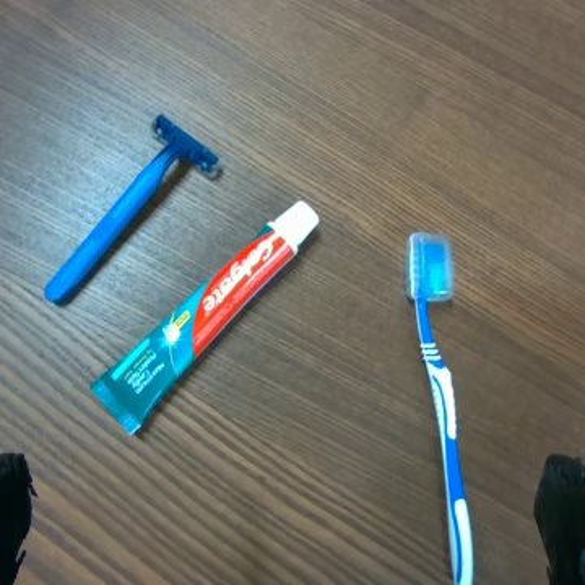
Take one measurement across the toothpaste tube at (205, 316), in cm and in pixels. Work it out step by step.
Actual size ≈ 14.5 cm
Edges: (110, 412), (312, 209)
Size in pixels = √((312 − 110)² + (412 − 209)²) = 286 px
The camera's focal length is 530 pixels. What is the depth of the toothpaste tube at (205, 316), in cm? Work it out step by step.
Depth = focal length × actual size / size in pixels = 530 × 14.5 / 286 = 26.9 cm
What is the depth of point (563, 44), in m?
0.33
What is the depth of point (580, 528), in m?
0.08
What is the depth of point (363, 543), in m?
0.27
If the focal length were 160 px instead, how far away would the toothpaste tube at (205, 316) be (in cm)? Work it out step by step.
Depth = focal length × actual size / size in pixels = 160 × 14.5 / 286 = 8.1 cm
